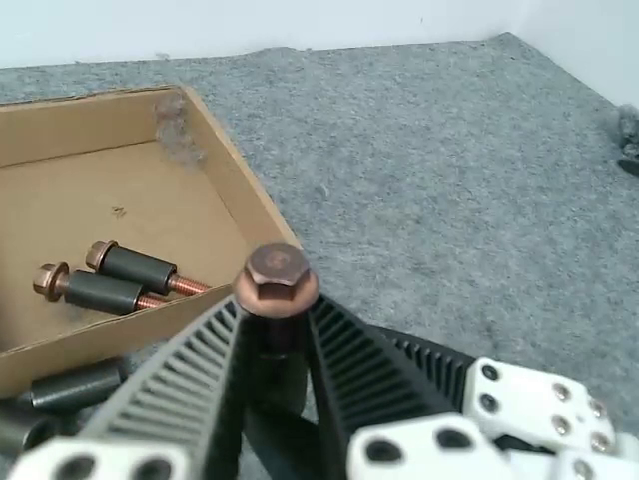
Query: Let me check the distance from the bolt located at (278, 279) to pixel (512, 114).
Result: The distance is about 43.6 centimetres.
Query: Tell me the distance from the viewpoint to the bolt located at (278, 279).
Result: I'd estimate 10.0 centimetres.
Query: Where along the depth axis is pixel (512, 114), counting from the camera?
Result: I'd estimate 45.9 centimetres.
Query: How much distance lies between pixel (604, 228) and pixel (52, 286), point to point?
Result: Looks like 38.3 centimetres.
Query: I need to know if pixel (615, 384) is closer than 45 centimetres to the camera.
Result: Yes.
Query: what depth is pixel (183, 398) at
Result: Close to 8.4 centimetres.
